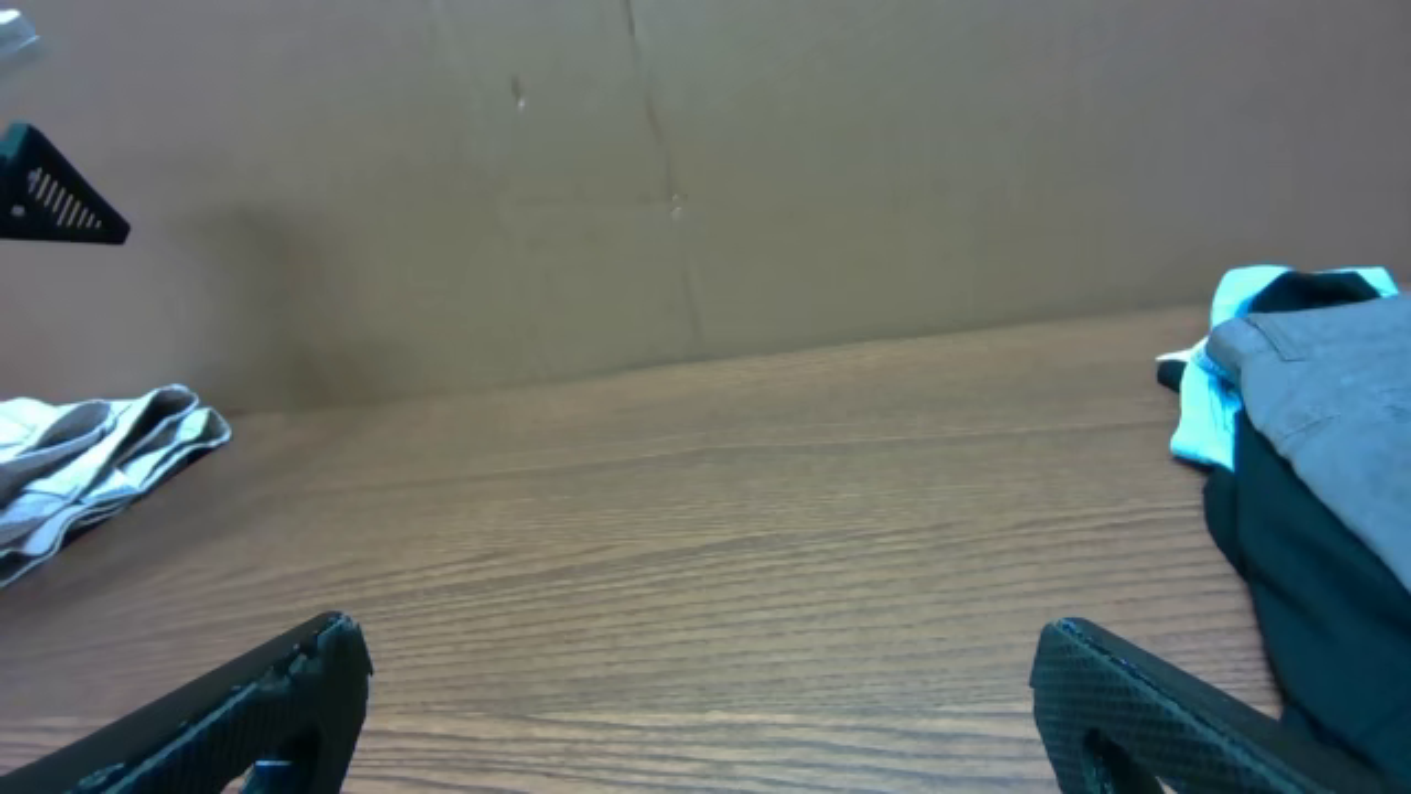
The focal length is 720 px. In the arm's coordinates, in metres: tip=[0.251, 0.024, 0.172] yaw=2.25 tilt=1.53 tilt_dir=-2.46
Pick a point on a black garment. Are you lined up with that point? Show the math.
Black garment: pixel (1330, 596)
Going straight down, the gripper lands: below the picture
Gap right in the picture ≈ 0.218 m
Gap up in the picture ≈ 0.143 m
Picture right, in the arm's axes = (cos(yaw), sin(yaw)) = (cos(2.25), sin(2.25)) = (-0.628, 0.778)
Picture up, in the arm's axes = (-sin(yaw), cos(yaw)) = (-0.778, -0.628)
Move = gap right × picture right + gap up × picture up = 0.218 × (-0.628, 0.778) + 0.143 × (-0.778, -0.628) = (-0.248, 0.080) m
Target = tip + move = (0.251, 0.024) + (-0.248, 0.080) = (0.003, 0.104) m
Length of the move = √((-0.248)² + 0.080²) = 0.261 m
Lined up (within 0.02 m)? 0.261 ≥ 0.02, so no
